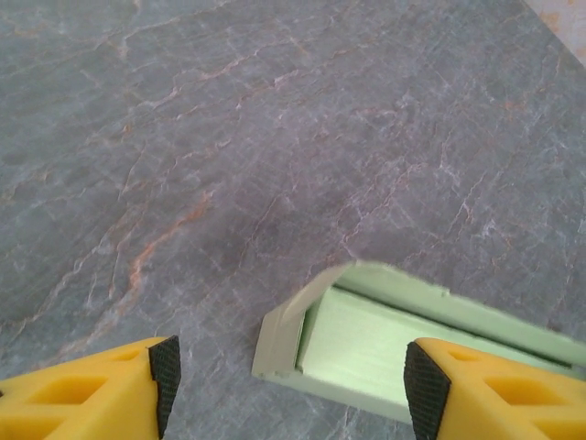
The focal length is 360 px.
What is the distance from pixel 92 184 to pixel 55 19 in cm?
16.4

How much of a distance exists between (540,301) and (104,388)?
37.2 centimetres

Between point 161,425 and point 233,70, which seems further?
point 233,70

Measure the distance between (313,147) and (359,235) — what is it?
9.0 centimetres

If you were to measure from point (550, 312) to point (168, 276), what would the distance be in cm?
33.1

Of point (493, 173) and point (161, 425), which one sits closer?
point (161, 425)

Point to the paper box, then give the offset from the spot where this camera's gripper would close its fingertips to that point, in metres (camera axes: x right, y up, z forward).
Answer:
[385, 347], offset (0.041, -0.021, 0.065)

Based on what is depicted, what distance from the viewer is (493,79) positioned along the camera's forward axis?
1.460 feet

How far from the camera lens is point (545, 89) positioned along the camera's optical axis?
46.7cm

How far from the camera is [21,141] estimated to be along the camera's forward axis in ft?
0.838

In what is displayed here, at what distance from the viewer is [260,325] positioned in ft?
0.817

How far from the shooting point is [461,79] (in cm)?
42.7

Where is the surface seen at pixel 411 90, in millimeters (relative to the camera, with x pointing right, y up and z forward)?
(135, 143, 393)

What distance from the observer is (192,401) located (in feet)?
0.722

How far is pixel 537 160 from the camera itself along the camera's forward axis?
0.404 metres

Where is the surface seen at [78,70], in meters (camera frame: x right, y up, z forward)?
(-0.172, 0.123, 0.291)

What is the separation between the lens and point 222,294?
25.1 cm
